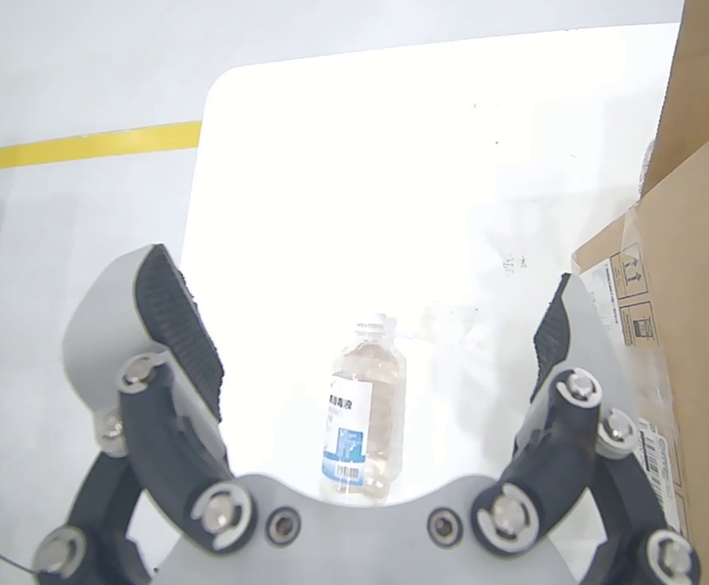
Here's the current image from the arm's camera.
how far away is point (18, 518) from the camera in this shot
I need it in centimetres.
Roughly 125.0 centimetres from the viewpoint.
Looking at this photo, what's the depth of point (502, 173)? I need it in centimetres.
40.8 centimetres.
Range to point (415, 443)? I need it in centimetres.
Estimated at 40.2 centimetres.
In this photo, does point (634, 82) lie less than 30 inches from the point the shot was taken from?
Yep
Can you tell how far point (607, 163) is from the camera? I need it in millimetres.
Maybe 379 millimetres.
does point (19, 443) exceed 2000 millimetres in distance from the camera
Nope
